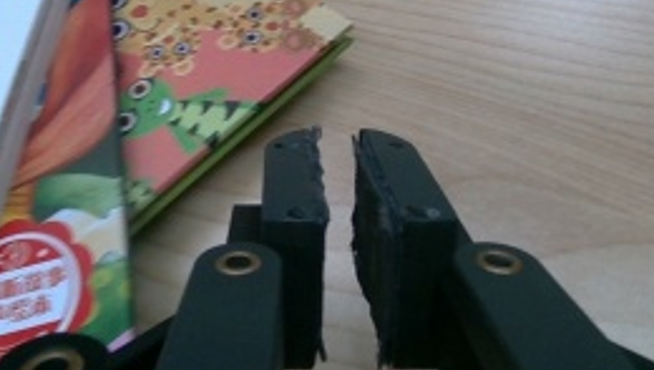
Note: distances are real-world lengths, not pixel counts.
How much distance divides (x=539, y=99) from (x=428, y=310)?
0.340 feet

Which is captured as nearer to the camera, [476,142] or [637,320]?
[637,320]

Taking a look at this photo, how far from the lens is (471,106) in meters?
0.160

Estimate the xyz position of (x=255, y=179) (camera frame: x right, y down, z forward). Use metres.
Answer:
(-0.021, -0.002, 0.155)

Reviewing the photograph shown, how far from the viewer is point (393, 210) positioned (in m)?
0.076

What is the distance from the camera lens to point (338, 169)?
153 millimetres

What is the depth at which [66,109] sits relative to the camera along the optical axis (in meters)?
0.136

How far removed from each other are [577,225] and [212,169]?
0.321 ft

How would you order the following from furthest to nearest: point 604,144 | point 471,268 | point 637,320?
1. point 604,144
2. point 637,320
3. point 471,268

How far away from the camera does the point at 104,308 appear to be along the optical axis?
11.3 cm

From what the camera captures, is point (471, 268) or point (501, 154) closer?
point (471, 268)

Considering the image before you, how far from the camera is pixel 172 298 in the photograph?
0.141 metres

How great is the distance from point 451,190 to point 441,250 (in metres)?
0.077

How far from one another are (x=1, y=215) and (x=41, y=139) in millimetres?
21

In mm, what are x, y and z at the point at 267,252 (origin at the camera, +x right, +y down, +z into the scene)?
(-8, 8, 70)

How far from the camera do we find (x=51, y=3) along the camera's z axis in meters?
0.144

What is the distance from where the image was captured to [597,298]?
0.133 m

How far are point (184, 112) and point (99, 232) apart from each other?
0.040m

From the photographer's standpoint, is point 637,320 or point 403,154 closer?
point 403,154

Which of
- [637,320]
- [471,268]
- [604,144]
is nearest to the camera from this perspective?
[471,268]

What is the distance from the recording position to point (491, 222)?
0.144 m

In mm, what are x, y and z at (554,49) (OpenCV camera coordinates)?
(68, -41, 167)

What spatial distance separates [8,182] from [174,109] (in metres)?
0.044
